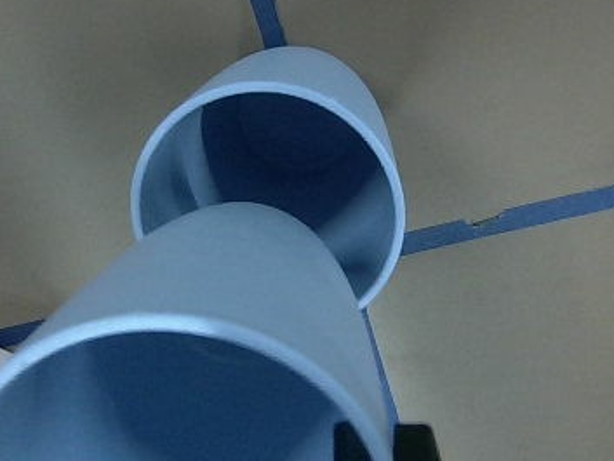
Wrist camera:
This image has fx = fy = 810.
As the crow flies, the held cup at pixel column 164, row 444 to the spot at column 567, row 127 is 199 millimeters.
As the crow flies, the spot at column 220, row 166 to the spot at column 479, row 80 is 106 millimeters.
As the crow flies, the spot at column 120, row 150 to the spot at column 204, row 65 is 53 millimeters.
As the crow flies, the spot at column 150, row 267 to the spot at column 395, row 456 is 58 millimeters.
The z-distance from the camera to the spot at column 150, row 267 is 159 millimeters.
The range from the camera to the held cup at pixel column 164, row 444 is 203 millimeters.
